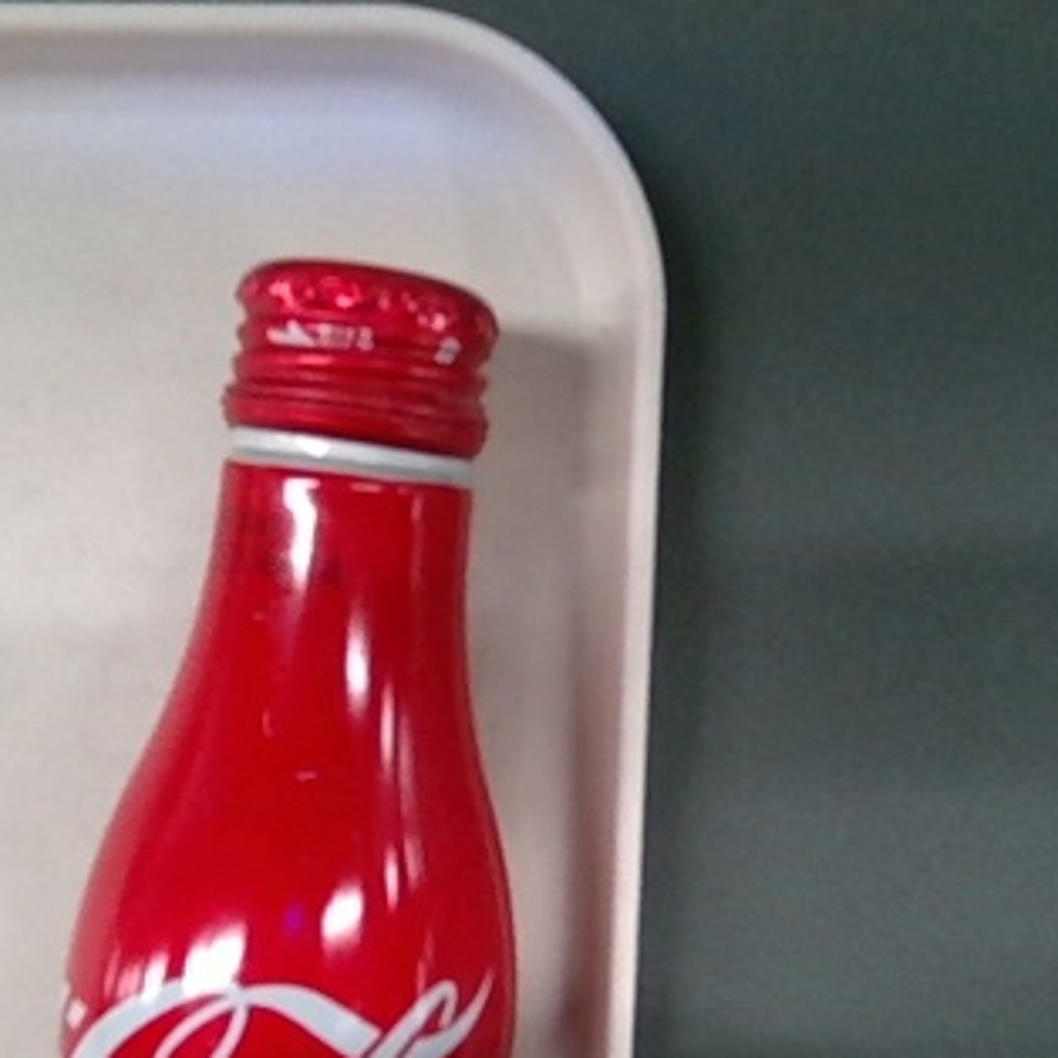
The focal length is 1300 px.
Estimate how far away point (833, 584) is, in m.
0.172
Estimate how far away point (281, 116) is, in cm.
16.4
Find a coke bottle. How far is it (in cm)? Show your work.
Pixel: (288, 1036)
Endpoints: (89, 889), (509, 921)
Apparent size = √((509 − 89)² + (921 − 889)²) = 421 px
True size ≈ 4.6 cm
Distance from the camera = focal length × true size ÷ apparent size = 1300 × 4.6 ÷ 421 = 14.2 cm
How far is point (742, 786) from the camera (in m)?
0.177
